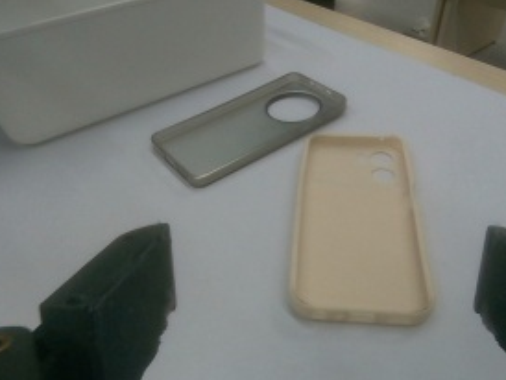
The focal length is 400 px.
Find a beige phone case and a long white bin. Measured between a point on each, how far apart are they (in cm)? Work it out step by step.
Beige phone case: pixel (361, 225), depth ~ 27.1 cm
Long white bin: pixel (102, 52), depth ~ 33.3 cm
Difference in the image plane ~ 24.9 cm
Depth difference = 33.3 - 27.1 = 6.2 cm
Distance = sqrt(difference in the image plane**2 + depth difference**2) = sqrt(24.9**2 + 6.2**2) = 25.7 cm
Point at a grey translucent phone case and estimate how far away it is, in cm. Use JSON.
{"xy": [252, 131], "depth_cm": 35.2}
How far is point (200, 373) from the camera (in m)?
0.204
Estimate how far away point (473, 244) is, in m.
0.257
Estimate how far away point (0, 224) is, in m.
0.282
